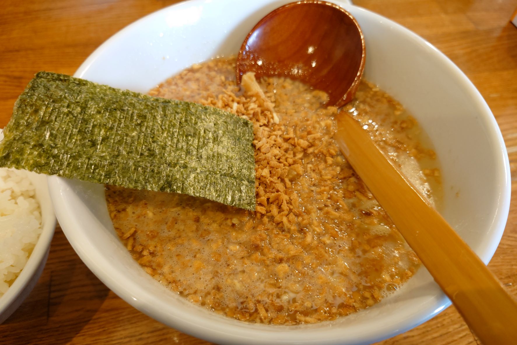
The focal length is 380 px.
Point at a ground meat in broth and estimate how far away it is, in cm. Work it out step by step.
Position in the image: (292, 215)
Edges: (126, 247), (434, 169)
Size in the image = sqrt((434 - 126)^2 + (247 - 169)^2) = 318 px
Physical size ≈ 14.5 cm
Distance = focal length * physical size / size in the image = 380 * 14.5 / 318 = 17.3 cm
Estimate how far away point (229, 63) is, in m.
0.236
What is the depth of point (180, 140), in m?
0.175
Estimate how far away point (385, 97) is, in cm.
21.7
